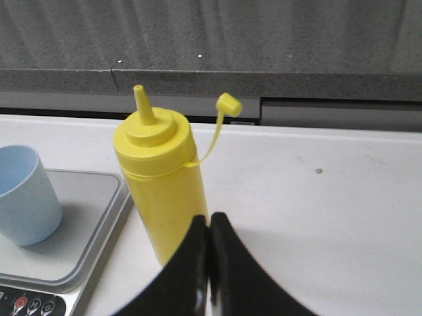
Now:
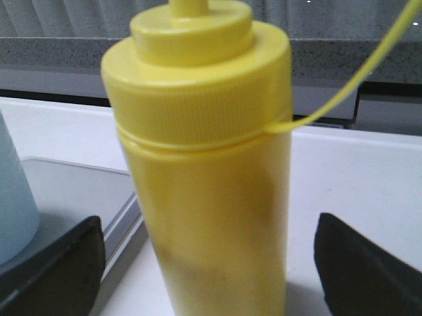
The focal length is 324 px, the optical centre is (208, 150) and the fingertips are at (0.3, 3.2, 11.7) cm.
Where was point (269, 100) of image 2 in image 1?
[183, 154]
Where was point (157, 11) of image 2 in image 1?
[134, 118]
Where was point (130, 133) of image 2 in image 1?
[127, 170]
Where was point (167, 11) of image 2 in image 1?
[138, 119]
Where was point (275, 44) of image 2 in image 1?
[184, 131]
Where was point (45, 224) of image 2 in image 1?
[66, 212]
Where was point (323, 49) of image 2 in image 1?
[232, 78]
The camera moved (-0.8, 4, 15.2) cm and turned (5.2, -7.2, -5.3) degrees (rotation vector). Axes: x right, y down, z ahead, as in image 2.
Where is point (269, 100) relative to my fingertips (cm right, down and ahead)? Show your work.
Match in image 1: (183, 154)
Lens distortion: small
Without the rotation = (183, 154) rotated by (-5.2, 7.2, 5.3) degrees = (222, 183)
Parallax in y = 183 - 100 = 83 px
Pixels from centre = 183 - 150 = 33 px
Depth = (focal length × move down - pixels from centre × move ahead) / parallax = (324 × 4 - 33 × 15.2) / 83 = (1296 - 501.6) / 83 = 794.4 / 83 = 9.6 cm
Right of the camera = (x - centre x) × depth / focal length = (269 - 208) × 9.6 / 324 = 1.8 cm
Down from the camera = (y - centre y) × depth / focal length = (100 - 150) × 9.6 / 324 = -1.5 cm
From the fingertips = (right, down, depth) - fingertips = (1.8, -1.5, 9.6) - (0.3, 3.2, 11.7) = (1.5, -4.7, -2.1) cm
Between the fingers? no
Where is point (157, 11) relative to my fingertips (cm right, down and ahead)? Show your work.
Match in image 1: (134, 118)
Lens distortion: small
Without the rotation = (134, 118) rotated by (-5.2, 7.2, 5.3) degrees = (178, 143)
Parallax in y = 143 - 11 = 132 px
Pixels from centre = 143 - 150 = -7 px
Depth = (focal length × move down - pixels from centre × move ahead) / parallax = (324 × 4 - (-7) × 15.2) / 132 = (1296 - (-106.4)) / 132 = 1402.4 / 132 = 10.6 cm
Right of the camera = (x - centre x) × depth / focal length = (157 - 208) × 10.6 / 324 = -1.7 cm
Down from the camera = (y - centre y) × depth / focal length = (11 - 150) × 10.6 / 324 = -4.5 cm
From the fingertips = (right, down, depth) - fingertips = (-1.7, -4.5, 10.6) - (0.3, 3.2, 11.7) = (-2.0, -7.7, -1.1) cm
Between the fingers? no
